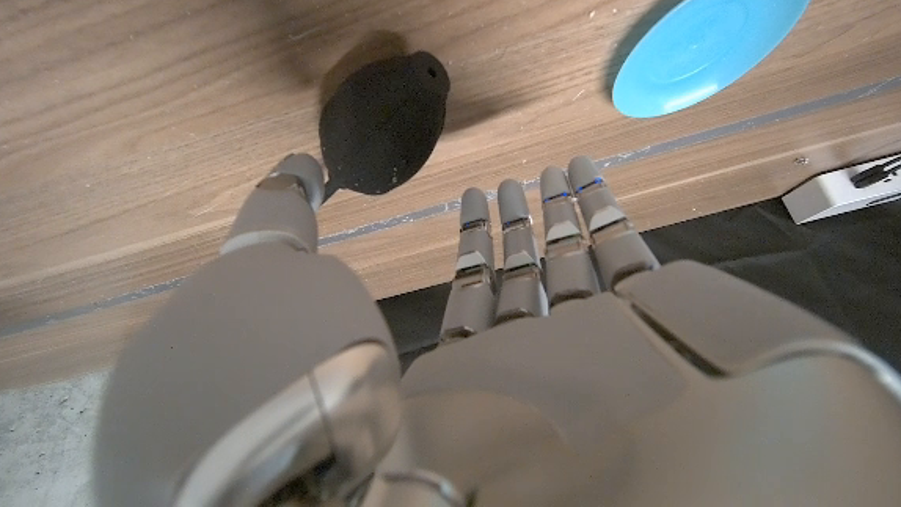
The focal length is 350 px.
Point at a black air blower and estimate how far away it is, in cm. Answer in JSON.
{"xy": [380, 123], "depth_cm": 14.6}
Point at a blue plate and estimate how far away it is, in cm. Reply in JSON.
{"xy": [714, 36], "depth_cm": 19.6}
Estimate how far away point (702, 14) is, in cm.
17.9
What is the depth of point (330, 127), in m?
0.16
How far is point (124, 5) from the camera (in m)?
0.12
